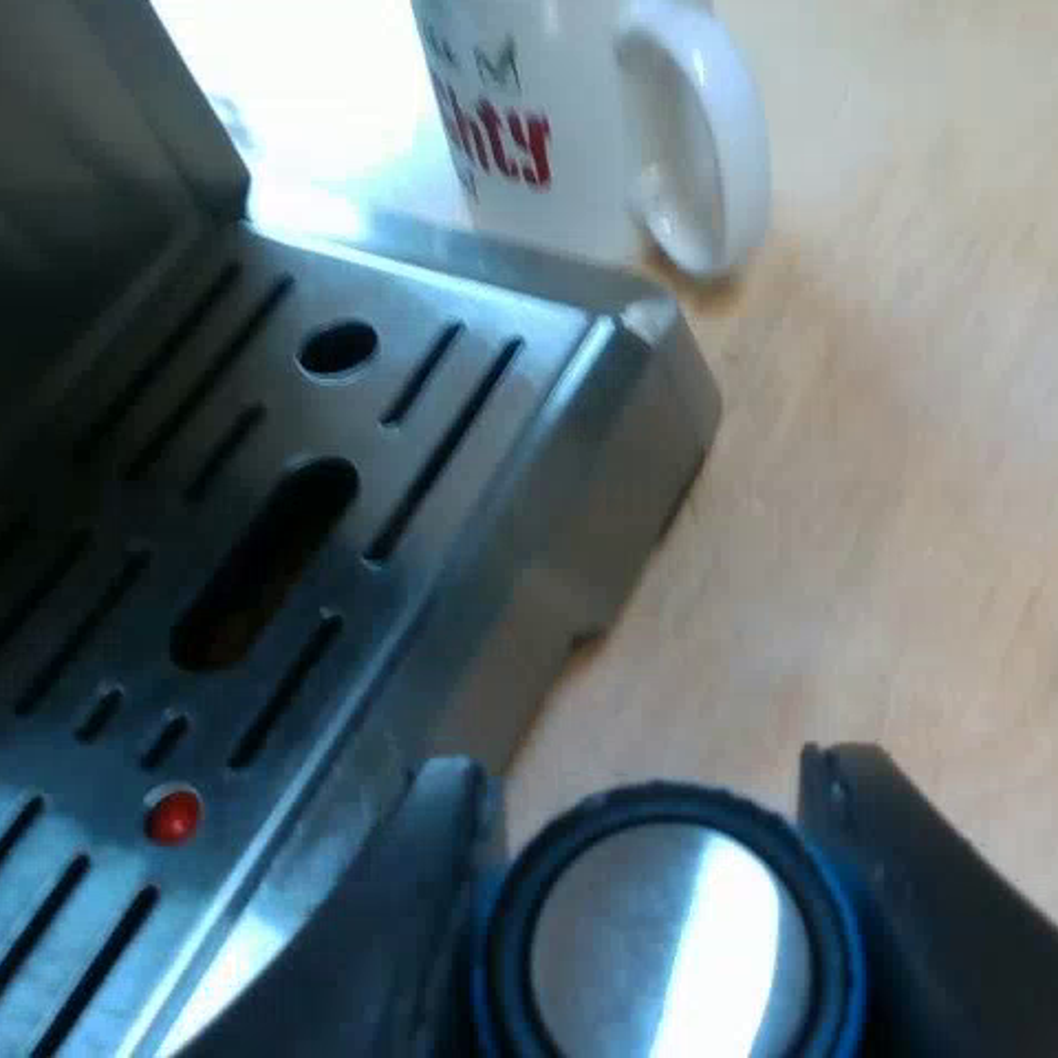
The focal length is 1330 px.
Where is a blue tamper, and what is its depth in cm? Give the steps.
Location: (660, 937)
Edge pixels: (490, 920), (860, 920)
Size in pixels = 860 − 490 = 370 px
Actual size ≈ 2.5 cm
Distance from the camera = focal length × actual size ÷ size in pixels = 1330 × 2.5 ÷ 370 = 9.0 cm
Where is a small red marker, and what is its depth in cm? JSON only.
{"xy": [170, 816], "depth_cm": 24.5}
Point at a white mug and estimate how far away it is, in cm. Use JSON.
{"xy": [571, 111], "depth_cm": 34.9}
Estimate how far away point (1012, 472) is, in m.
0.34
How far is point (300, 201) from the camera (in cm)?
34.6
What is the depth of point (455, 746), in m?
0.26
